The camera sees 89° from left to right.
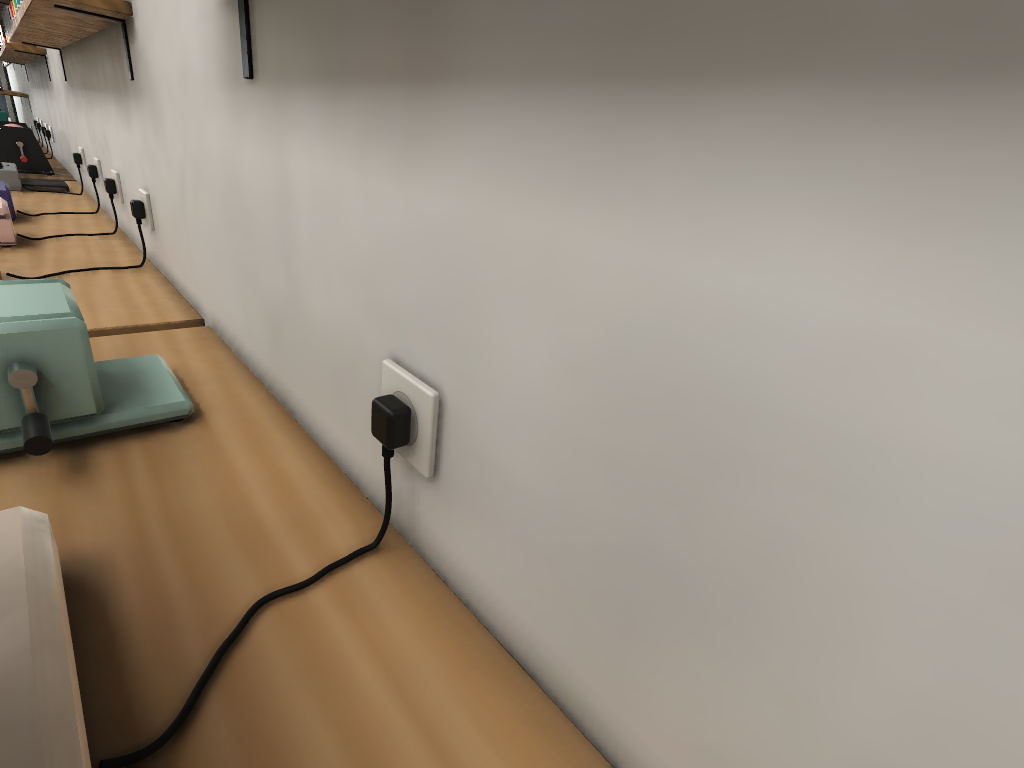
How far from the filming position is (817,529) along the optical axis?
22.5 cm

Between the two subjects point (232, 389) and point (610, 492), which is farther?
point (232, 389)

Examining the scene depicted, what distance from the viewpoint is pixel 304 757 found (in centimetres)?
33.3

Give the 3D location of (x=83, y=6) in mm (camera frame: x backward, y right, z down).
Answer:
(-959, -795, -700)

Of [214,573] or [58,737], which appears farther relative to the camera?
[214,573]

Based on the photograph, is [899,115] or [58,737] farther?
[58,737]

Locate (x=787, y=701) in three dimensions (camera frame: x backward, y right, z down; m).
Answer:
(-0.250, 0.133, 0.154)

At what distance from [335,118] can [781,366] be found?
445 mm

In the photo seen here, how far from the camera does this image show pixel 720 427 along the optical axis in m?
0.250

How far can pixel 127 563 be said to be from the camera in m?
0.455

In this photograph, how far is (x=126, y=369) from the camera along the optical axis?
719mm

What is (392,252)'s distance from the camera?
445mm

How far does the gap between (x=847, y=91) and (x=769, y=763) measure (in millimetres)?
310

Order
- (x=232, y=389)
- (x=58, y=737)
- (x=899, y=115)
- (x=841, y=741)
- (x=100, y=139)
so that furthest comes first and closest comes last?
1. (x=100, y=139)
2. (x=232, y=389)
3. (x=58, y=737)
4. (x=841, y=741)
5. (x=899, y=115)

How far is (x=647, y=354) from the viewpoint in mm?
273

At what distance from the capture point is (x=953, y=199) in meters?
0.173

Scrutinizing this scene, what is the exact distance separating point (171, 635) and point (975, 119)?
54.7 centimetres

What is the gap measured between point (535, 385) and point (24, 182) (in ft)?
9.008

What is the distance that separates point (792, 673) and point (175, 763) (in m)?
0.363

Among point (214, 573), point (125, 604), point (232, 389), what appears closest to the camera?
point (125, 604)

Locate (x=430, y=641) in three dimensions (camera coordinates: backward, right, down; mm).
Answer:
(-422, -66, 210)

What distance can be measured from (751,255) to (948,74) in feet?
0.267

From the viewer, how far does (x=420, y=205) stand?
401 millimetres
